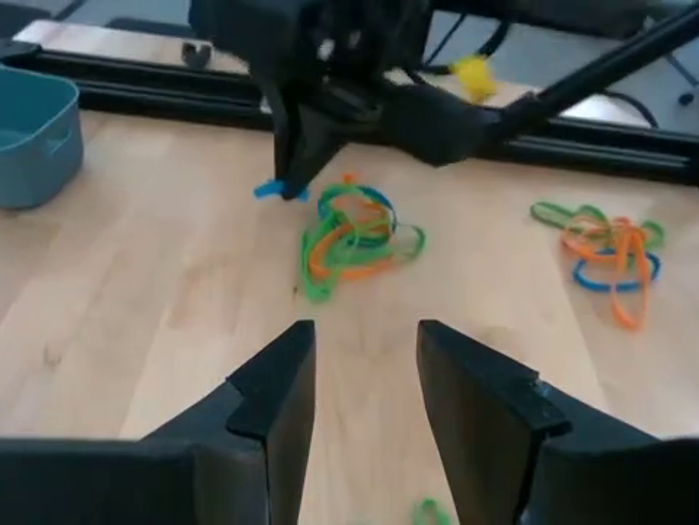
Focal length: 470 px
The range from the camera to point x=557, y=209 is 42.3 cm.
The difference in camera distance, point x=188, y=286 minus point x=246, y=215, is -5.6 cm.
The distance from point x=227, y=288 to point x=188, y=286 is 2.6 cm.
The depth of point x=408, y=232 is 37.8 cm.
